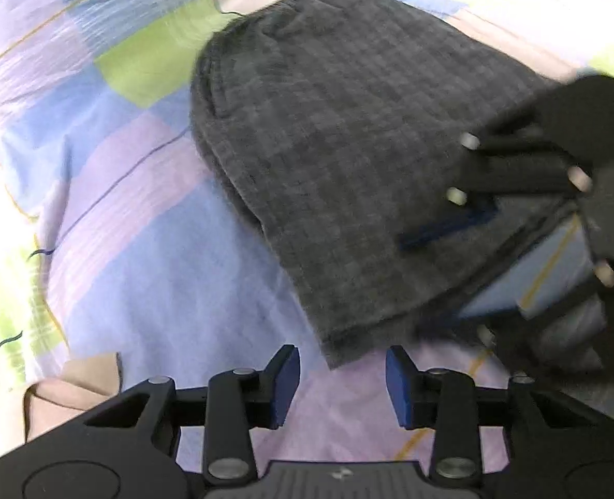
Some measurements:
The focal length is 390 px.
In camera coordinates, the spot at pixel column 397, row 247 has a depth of 196 millimetres.
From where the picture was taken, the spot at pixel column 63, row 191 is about 292 millimetres away.
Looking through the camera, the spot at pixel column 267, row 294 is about 197 millimetres away.
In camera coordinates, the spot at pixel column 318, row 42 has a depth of 289 millimetres.
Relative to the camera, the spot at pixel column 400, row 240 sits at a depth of 196 millimetres.
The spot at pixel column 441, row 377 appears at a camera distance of 95 millimetres.
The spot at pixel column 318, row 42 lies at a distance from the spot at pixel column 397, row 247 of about 199 millimetres.
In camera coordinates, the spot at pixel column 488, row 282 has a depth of 180 millimetres.
